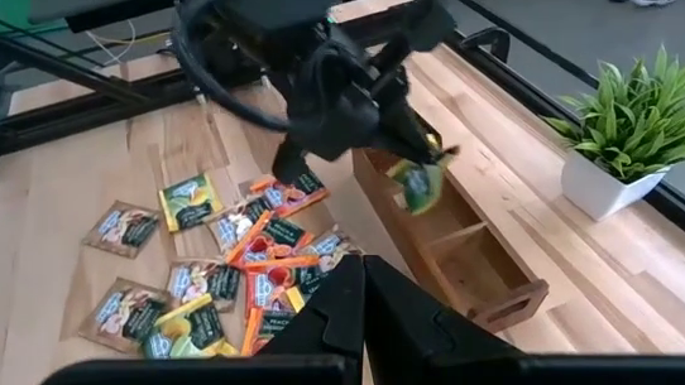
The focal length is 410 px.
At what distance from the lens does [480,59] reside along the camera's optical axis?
64.6 centimetres

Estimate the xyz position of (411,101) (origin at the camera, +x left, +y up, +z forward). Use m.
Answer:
(-0.101, 0.134, 0.607)

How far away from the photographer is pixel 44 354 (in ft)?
1.225

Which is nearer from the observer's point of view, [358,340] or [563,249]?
[358,340]

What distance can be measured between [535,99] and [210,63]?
0.484 meters

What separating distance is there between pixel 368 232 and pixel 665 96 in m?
0.291

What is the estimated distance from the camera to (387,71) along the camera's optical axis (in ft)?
0.943

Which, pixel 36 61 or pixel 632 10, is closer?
pixel 36 61

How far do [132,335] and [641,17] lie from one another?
304.5 centimetres

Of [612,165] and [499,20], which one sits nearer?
[612,165]

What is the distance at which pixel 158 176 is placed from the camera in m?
0.532

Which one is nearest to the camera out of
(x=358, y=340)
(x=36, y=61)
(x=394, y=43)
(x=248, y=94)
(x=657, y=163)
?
(x=358, y=340)

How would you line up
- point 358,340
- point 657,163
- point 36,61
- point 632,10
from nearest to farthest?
point 358,340
point 657,163
point 36,61
point 632,10

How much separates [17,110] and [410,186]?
67.9cm

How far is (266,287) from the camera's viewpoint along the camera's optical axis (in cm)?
40.6

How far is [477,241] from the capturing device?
1.329 ft

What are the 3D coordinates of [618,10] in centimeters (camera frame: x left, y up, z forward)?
(-164.8, 108.8, 249.4)

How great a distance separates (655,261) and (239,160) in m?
0.477

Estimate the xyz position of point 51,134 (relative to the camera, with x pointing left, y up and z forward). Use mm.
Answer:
(437, 87, 592)

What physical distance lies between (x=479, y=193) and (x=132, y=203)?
1.389ft

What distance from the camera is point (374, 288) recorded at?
3.31 inches

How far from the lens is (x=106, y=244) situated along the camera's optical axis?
457 mm

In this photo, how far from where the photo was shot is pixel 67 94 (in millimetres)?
670
